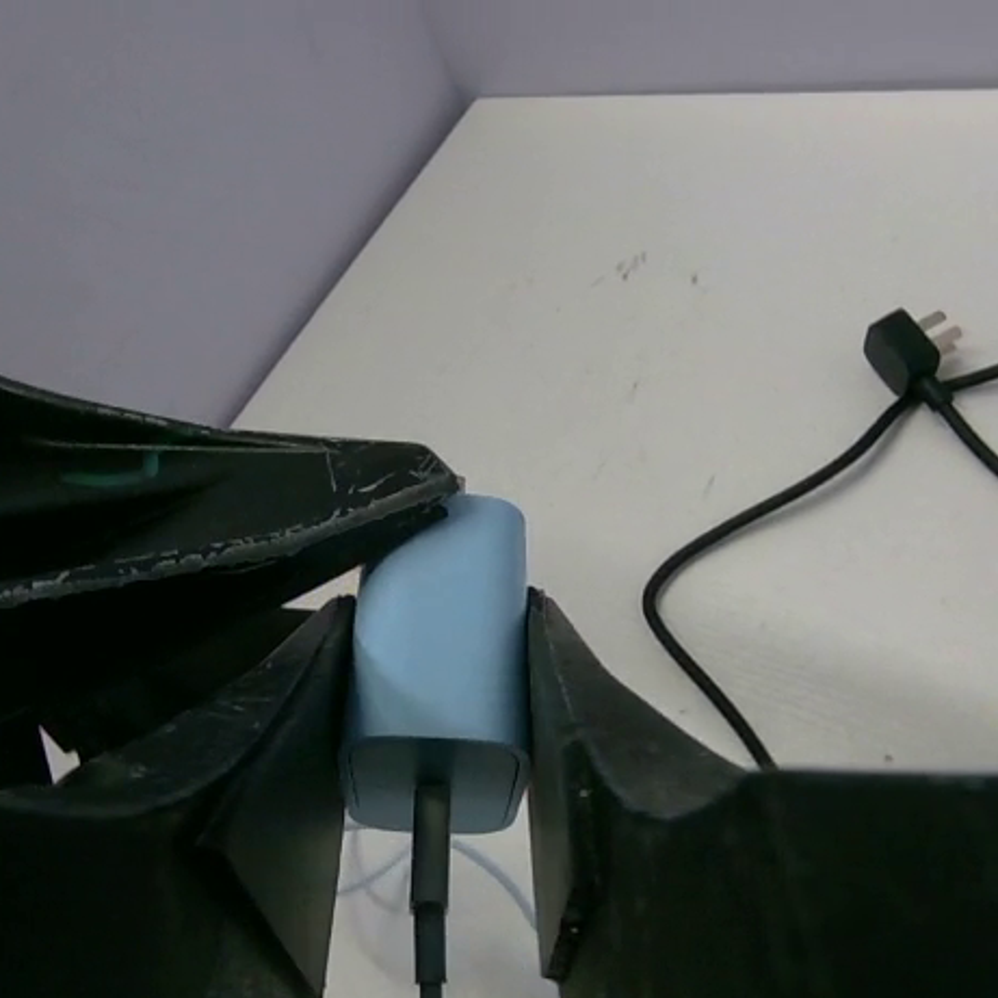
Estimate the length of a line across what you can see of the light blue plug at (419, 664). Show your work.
Physical size ≈ 2.5 cm
Edges: (353, 664), (524, 664)
Size in pixels = 524 - 353 = 171 px
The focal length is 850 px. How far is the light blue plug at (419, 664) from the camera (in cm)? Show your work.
Depth = focal length * physical size / size in pixels = 850 * 2.5 / 171 = 12.4 cm
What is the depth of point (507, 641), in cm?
12.6
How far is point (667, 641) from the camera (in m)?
0.407
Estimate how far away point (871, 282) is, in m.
0.477
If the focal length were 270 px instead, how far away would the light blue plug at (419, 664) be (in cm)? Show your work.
Depth = focal length * physical size / size in pixels = 270 * 2.5 / 171 = 3.9 cm
